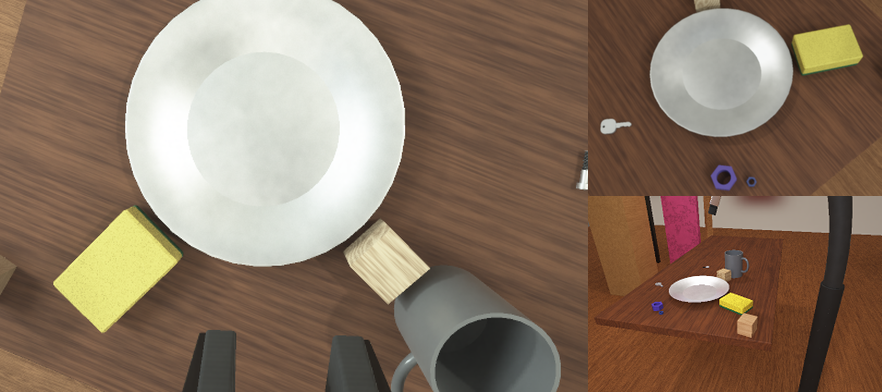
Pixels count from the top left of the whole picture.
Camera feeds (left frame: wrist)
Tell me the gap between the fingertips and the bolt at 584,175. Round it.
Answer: 37 cm
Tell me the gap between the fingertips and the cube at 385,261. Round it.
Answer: 26 cm
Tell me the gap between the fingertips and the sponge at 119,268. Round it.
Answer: 30 cm
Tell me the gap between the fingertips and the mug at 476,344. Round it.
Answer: 34 cm
